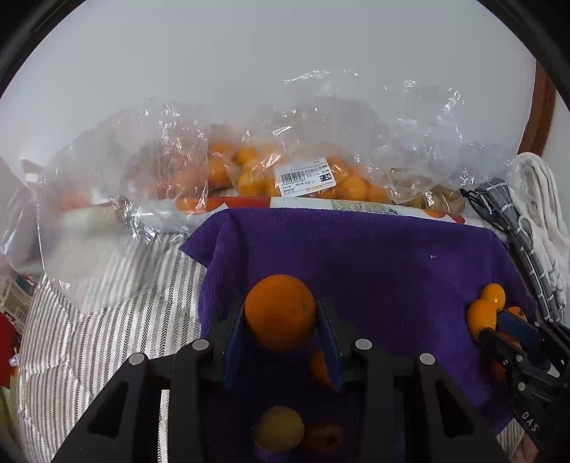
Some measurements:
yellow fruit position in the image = 280,429
